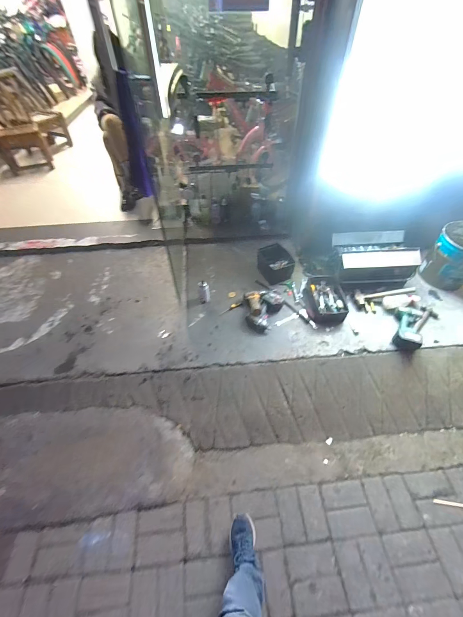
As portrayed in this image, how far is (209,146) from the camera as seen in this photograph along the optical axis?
204.4 centimetres

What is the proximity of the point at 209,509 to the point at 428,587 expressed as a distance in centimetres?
88.5

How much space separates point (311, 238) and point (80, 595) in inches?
85.99

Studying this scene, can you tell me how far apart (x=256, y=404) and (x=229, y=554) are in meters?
0.596

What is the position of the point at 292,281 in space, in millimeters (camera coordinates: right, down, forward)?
(393, -173, 1740)

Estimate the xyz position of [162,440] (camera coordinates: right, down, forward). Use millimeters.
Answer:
(-330, 632, 1285)

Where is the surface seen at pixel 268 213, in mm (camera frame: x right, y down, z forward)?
(296, -759, 2152)

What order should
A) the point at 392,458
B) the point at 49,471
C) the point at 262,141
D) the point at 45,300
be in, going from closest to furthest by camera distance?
the point at 49,471, the point at 392,458, the point at 45,300, the point at 262,141

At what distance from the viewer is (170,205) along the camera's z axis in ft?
7.307

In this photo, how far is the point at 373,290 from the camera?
1.721 m

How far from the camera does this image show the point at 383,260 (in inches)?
65.66

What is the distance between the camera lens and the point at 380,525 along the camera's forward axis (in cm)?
114.3

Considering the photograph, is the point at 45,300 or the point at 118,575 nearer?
the point at 118,575

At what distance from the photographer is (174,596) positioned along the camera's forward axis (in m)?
1.011

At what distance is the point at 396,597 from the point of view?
1.008 meters

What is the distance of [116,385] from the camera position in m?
1.360

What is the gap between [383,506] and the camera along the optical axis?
1.182m

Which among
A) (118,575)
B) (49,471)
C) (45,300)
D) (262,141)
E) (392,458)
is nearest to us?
(118,575)

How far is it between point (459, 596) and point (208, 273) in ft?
6.070

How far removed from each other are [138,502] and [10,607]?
0.513 meters

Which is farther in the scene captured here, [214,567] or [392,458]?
[392,458]

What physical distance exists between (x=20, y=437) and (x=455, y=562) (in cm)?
194.7
